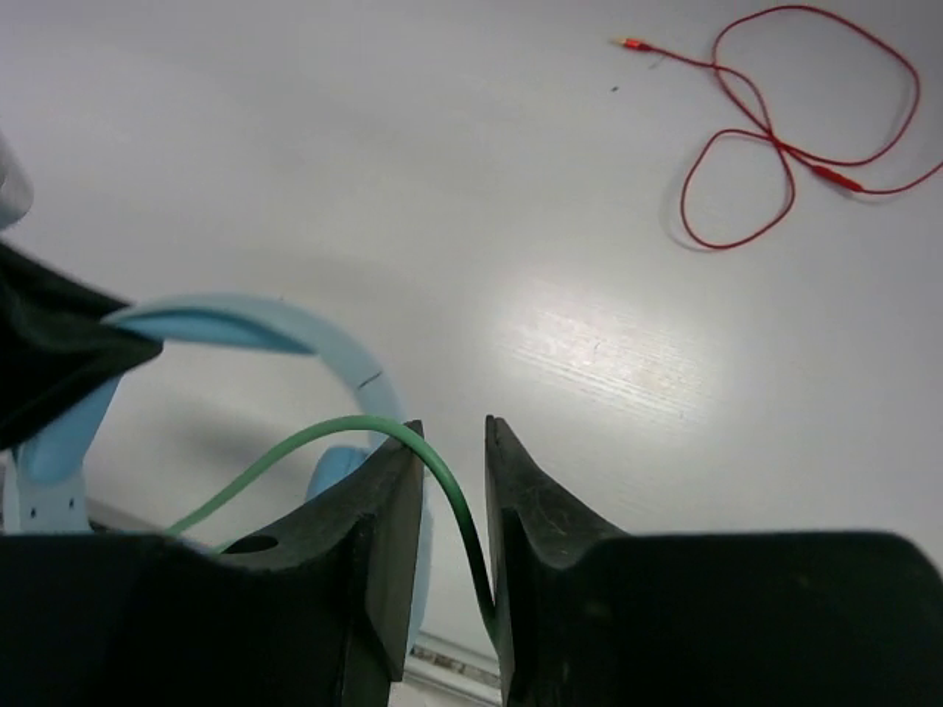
- Measured only along the gripper's pointing direction, how far away from the fingertips is the headphones at (44, 485)? Measure in centimetres. Digits only.
= 4.4
- Give me the side offset to the headphones at (44, 485), measured from the fingertips. Measure in centimetres.
= 19.1 to the left
